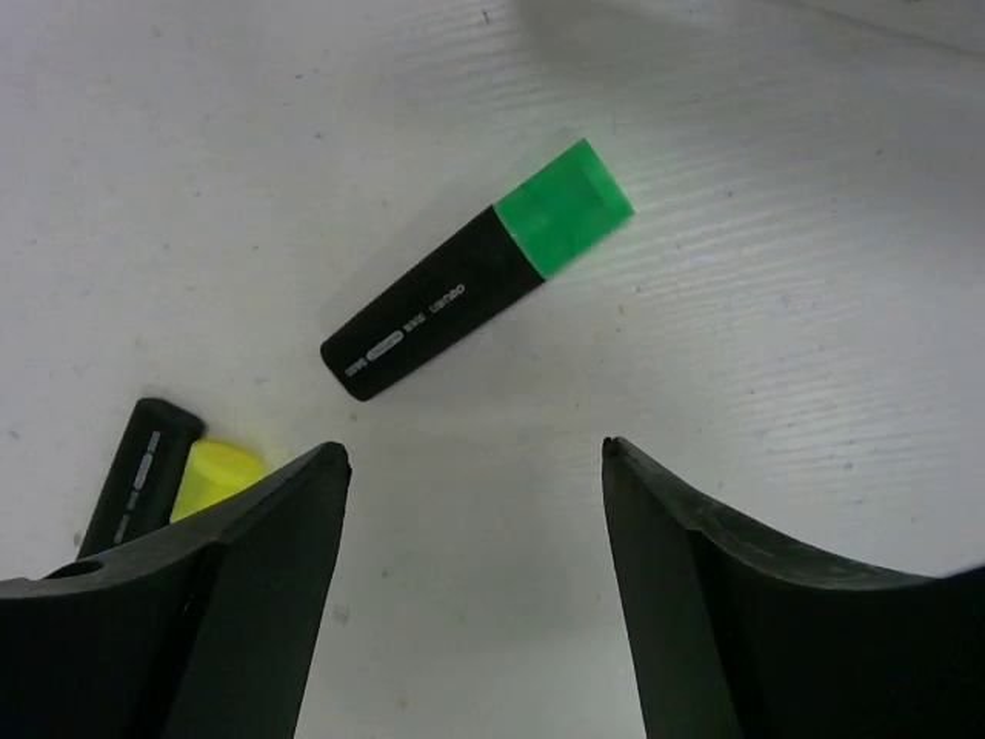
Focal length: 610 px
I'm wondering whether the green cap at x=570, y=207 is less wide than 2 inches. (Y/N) Y.
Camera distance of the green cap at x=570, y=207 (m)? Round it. Close to 0.17 meters.
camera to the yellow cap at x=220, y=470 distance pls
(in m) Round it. Maybe 0.21 meters.
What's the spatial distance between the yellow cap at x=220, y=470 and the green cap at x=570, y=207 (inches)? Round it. Straight line: 6 inches.
